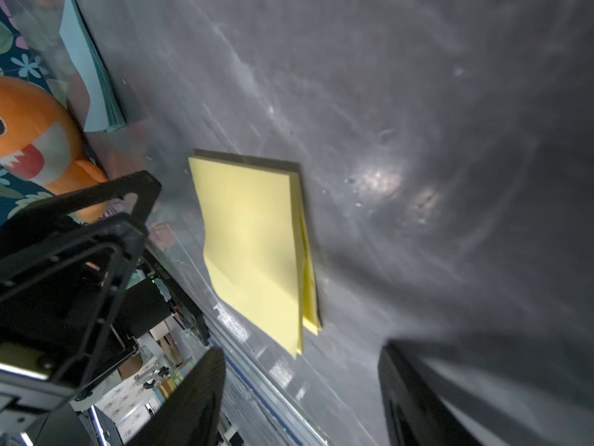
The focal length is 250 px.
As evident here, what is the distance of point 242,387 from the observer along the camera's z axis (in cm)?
33.3

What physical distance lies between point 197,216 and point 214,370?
0.111 meters

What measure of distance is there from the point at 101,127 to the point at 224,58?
0.560ft

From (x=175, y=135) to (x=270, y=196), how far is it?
81mm

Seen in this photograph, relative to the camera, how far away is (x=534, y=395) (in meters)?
0.065

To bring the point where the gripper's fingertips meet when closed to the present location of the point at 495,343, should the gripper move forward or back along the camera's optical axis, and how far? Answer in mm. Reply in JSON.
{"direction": "back", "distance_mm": 30}

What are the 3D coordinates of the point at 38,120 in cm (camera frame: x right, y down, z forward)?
(-32.0, -11.8, 30.1)

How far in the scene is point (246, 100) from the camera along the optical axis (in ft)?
0.289

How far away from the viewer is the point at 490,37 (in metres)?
0.042

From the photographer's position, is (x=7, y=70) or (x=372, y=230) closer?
(x=372, y=230)

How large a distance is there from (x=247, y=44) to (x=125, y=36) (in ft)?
0.334

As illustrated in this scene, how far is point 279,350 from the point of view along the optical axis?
17.7 centimetres

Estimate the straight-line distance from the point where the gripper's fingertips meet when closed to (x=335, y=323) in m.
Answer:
0.025

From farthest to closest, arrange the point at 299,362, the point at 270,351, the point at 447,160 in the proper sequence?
1. the point at 270,351
2. the point at 299,362
3. the point at 447,160

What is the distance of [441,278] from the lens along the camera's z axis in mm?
68

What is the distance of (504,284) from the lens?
58 millimetres

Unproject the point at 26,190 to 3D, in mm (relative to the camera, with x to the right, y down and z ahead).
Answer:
(-518, -58, 468)

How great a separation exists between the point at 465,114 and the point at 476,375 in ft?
0.226

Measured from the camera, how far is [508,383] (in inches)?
2.69

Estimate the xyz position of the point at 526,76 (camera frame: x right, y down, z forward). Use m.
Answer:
(0.038, -0.022, 0.041)

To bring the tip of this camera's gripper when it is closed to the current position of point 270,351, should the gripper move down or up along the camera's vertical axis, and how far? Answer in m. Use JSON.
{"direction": "down", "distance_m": 0.043}

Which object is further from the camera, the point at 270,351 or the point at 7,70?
the point at 7,70

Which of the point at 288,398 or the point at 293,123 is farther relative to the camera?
the point at 288,398

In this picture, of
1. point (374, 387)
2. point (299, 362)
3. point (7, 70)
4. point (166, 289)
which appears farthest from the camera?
point (7, 70)

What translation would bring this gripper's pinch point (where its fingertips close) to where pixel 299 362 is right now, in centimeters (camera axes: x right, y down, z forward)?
(0.2, 3.4, 6.6)

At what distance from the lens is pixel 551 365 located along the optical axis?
0.059 meters

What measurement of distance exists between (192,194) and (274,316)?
0.089 meters
